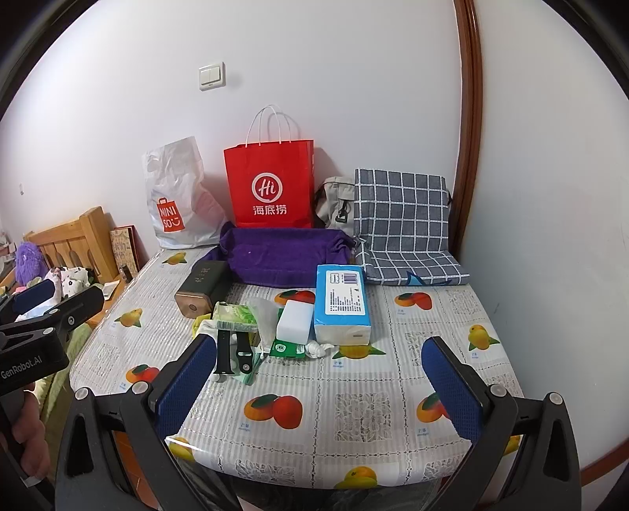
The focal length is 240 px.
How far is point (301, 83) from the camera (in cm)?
55.5
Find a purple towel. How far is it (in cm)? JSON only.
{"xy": [274, 258], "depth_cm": 61.2}
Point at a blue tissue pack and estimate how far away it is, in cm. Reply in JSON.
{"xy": [341, 313], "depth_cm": 38.0}
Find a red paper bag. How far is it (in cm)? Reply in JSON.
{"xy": [269, 176], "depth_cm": 60.0}
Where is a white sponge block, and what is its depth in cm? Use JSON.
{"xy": [293, 325], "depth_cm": 37.4}
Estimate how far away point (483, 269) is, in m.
0.62
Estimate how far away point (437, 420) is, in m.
0.27
